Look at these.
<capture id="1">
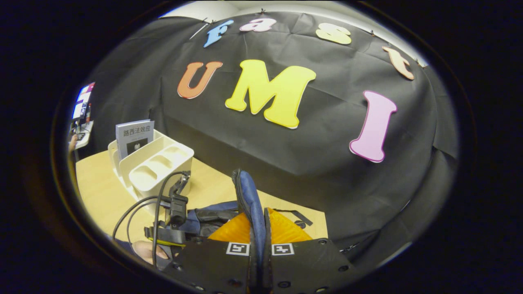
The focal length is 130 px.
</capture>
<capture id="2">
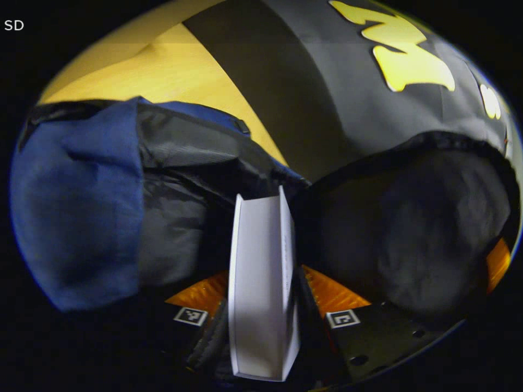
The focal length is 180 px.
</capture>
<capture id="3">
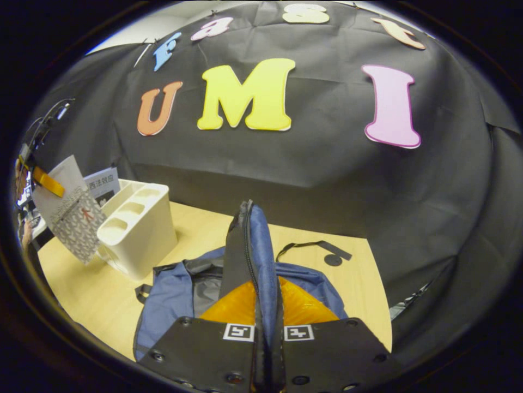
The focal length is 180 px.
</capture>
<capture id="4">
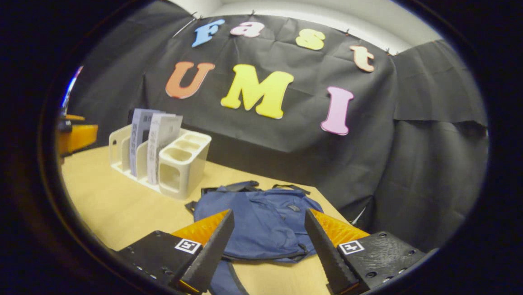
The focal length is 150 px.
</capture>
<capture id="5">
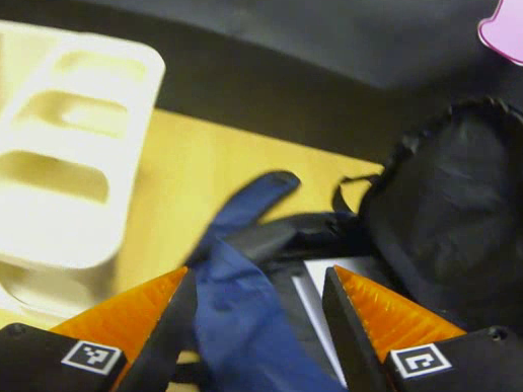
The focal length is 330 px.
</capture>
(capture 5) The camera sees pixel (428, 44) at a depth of 43.4 centimeters.
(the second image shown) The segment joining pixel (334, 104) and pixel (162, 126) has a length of 34.9 centimeters.
